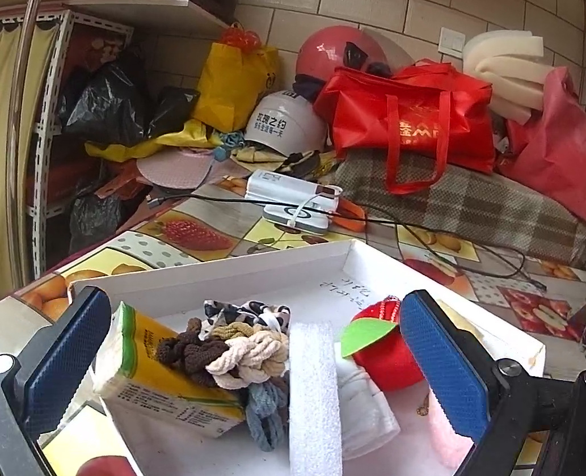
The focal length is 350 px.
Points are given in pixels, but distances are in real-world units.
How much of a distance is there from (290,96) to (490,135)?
504 mm

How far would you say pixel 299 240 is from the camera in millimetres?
468

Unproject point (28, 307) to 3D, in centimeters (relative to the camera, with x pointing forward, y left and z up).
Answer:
(19.6, 18.7, -5.7)

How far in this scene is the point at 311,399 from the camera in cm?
12.9

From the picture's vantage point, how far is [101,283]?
20.4cm

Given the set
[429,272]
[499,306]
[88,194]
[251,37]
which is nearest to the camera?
[499,306]

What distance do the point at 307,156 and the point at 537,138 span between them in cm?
57.0

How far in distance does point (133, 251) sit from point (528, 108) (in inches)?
35.89

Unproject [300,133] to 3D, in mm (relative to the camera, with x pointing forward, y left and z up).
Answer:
(823, -20, 252)

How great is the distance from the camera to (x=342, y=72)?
2.290 ft

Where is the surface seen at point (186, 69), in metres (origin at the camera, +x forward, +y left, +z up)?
(1.009, 0.341, 0.547)

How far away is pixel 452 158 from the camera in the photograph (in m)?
0.685

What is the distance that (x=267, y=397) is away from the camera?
0.148m

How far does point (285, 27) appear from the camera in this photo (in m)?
0.951

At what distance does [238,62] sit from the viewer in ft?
2.471

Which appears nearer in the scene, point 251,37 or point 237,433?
point 237,433

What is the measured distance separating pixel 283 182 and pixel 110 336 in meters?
0.440

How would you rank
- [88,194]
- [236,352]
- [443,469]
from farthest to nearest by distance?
1. [88,194]
2. [443,469]
3. [236,352]

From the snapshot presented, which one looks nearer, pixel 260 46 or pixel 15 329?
pixel 15 329

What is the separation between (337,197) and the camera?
1.799 feet

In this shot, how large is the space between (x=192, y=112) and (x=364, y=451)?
0.870 meters

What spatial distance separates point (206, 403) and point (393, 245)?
434 mm

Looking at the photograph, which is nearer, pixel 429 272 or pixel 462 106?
pixel 429 272
